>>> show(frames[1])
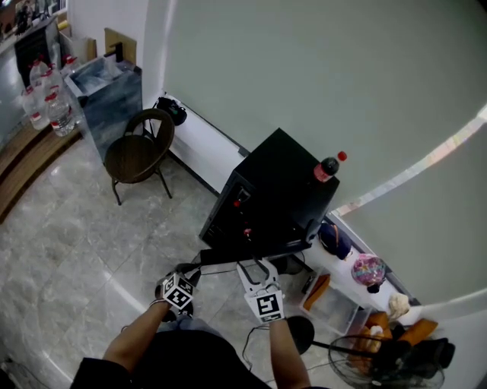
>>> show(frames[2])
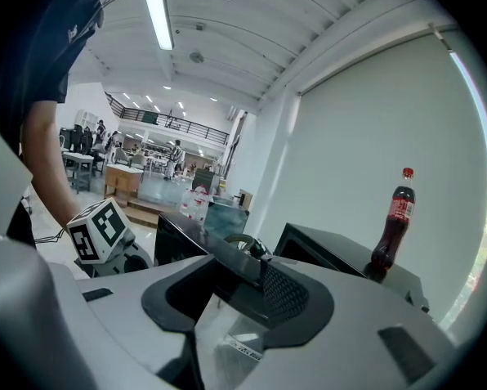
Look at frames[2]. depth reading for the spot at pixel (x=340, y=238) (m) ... 0.37
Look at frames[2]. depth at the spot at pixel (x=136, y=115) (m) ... 3.92
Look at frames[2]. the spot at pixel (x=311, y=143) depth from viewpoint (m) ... 1.06
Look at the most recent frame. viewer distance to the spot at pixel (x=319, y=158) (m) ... 0.93
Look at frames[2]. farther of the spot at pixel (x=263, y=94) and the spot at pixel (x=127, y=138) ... spot at pixel (x=127, y=138)
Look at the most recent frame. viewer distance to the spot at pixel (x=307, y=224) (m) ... 0.90
